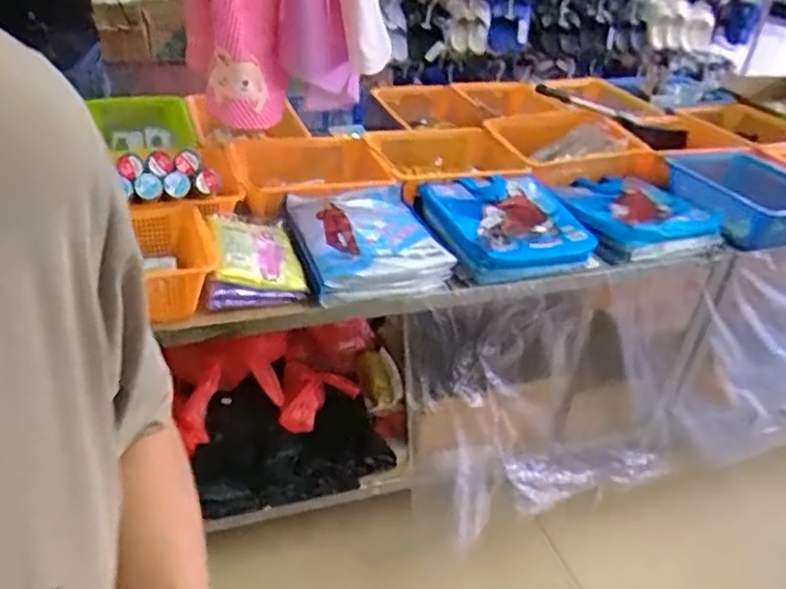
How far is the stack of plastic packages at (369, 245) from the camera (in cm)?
147.3
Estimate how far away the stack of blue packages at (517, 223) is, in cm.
156.9
